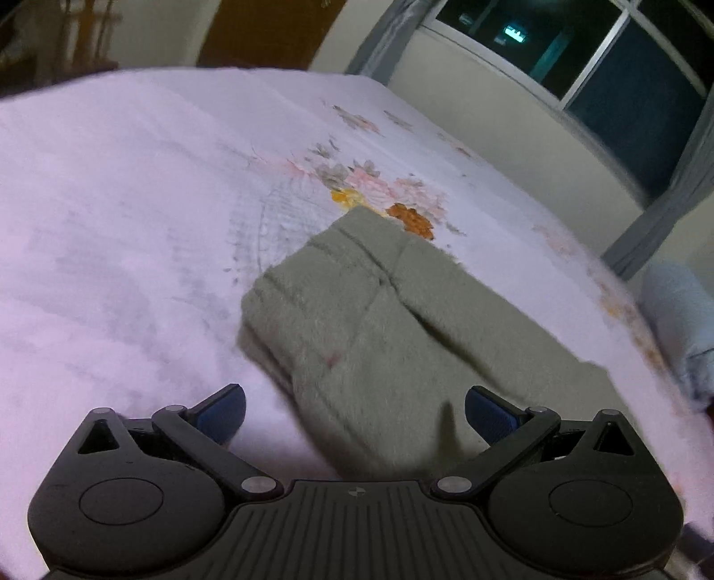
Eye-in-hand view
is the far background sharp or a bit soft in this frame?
The far background is a bit soft.
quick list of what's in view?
bed with floral sheet, folded fuzzy cloth, window, curtains, gripper
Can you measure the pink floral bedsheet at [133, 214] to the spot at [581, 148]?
1.848 metres
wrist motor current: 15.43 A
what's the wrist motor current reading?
The wrist motor current is 15.43 A.
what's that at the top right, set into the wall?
It's a window with dark glass panes.
